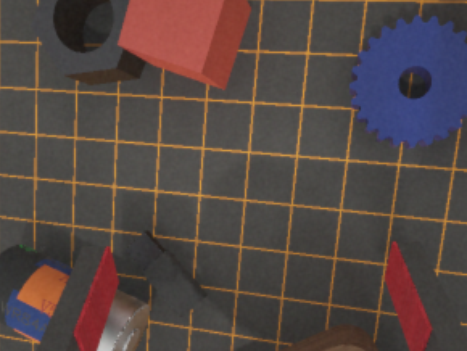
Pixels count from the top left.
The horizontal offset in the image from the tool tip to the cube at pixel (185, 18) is 22 mm to the left.
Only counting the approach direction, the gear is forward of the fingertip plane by 29 mm.
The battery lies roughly 85 mm from the fingertips.
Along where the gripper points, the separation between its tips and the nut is 68 mm.
